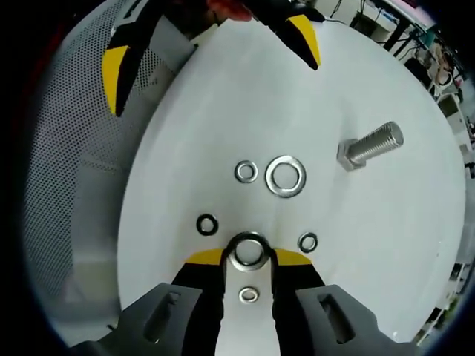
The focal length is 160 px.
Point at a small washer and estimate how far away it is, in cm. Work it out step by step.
Pixel: (206, 223)
Opposite edges: (207, 213), (207, 236)
Span in the image = 236 - 213 = 23 px
True span ≈ 1.9 cm
Distance = focal length × true span / span in the image = 160 × 1.9 / 23 = 13.2 cm
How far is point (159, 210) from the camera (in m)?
0.130
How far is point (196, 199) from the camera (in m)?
0.130
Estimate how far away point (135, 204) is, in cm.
13.2
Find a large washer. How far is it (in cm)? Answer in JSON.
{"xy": [249, 251], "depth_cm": 12.3}
